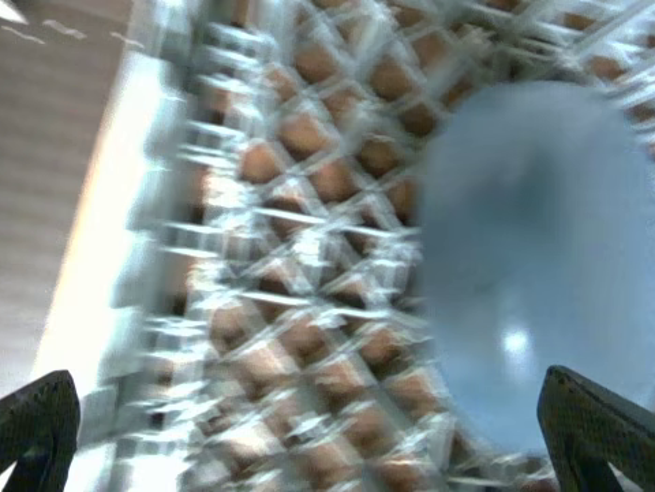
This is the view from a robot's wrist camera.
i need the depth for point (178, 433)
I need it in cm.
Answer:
27.7
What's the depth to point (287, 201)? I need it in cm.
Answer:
29.8
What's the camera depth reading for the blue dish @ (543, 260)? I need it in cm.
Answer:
18.2
